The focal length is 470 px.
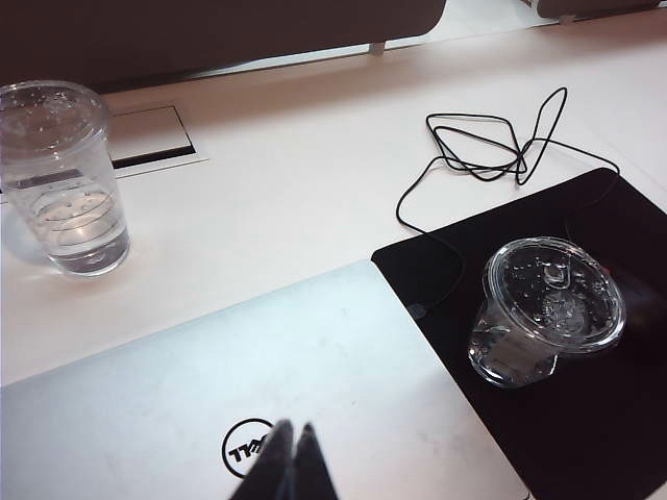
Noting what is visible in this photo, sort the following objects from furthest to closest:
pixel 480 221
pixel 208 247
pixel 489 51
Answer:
pixel 489 51 > pixel 480 221 > pixel 208 247

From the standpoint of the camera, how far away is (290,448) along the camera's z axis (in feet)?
1.09

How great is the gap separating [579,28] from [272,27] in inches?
23.89

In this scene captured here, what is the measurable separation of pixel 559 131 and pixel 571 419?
422 mm

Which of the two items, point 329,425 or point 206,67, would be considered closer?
point 329,425

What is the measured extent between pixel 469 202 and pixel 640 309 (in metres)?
0.20

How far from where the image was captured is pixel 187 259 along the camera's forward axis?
44.8cm

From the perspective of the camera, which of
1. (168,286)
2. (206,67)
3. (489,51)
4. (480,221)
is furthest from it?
(489,51)

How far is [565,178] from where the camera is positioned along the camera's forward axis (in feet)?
1.95

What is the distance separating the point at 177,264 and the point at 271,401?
0.555 ft

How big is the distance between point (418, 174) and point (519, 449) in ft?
1.05

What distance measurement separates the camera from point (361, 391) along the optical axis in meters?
0.37

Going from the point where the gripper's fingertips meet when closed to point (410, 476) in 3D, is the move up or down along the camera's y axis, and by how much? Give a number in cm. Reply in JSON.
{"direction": "down", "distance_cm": 12.0}

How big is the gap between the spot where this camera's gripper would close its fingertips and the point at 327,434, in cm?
26.6

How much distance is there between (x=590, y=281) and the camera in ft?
1.12

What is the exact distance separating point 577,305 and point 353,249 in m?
0.22

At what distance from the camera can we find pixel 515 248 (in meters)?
0.35

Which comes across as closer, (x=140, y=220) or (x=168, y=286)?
(x=168, y=286)

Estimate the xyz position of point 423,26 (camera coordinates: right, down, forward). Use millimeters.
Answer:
(124, -345, 728)

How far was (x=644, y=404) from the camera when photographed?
1.315ft

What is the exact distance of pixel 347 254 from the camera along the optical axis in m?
0.47

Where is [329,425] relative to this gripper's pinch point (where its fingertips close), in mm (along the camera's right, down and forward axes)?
(0, 90, 253)

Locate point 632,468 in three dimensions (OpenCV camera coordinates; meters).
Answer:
(0.223, 0.167, 0.364)

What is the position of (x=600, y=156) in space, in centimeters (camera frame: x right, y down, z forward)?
(34.3, -12.6, 63.2)

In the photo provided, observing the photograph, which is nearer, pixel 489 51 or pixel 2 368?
pixel 2 368

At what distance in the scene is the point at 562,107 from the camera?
27.48 inches

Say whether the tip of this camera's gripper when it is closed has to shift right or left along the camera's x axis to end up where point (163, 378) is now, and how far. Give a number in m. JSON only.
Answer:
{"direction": "left", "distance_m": 0.124}
